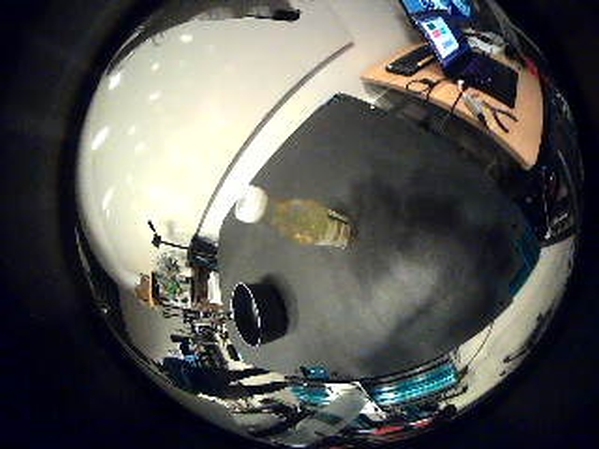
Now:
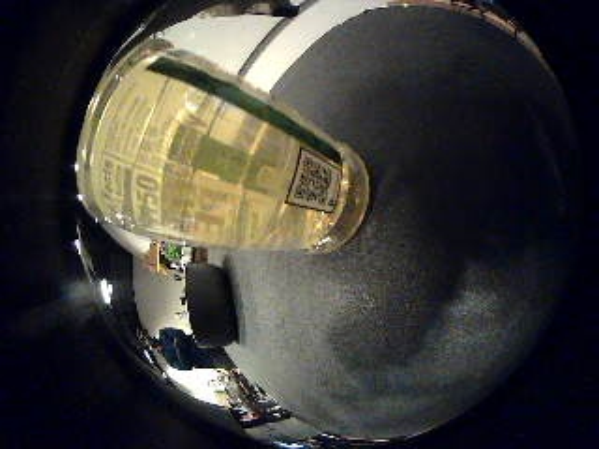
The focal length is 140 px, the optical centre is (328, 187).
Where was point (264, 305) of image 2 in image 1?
[318, 283]
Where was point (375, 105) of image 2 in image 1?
[354, 199]
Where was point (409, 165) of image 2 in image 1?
[364, 221]
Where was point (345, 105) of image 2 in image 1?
[343, 196]
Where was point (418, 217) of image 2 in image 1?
[367, 233]
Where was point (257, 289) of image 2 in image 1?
[311, 277]
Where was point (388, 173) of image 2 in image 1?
[359, 223]
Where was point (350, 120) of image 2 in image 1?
[346, 204]
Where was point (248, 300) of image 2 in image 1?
[303, 289]
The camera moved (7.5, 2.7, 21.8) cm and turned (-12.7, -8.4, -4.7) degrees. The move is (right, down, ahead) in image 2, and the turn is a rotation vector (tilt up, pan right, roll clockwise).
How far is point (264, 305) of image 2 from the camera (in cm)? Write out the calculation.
Match in image 1: (318, 283)
Lens distortion: too large to triangulate
Depth by eye ≈ 11.3 cm
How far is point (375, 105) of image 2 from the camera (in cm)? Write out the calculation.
Match in image 1: (354, 199)
Lens distortion: too large to triangulate
Depth by eye ≈ 9.4 cm
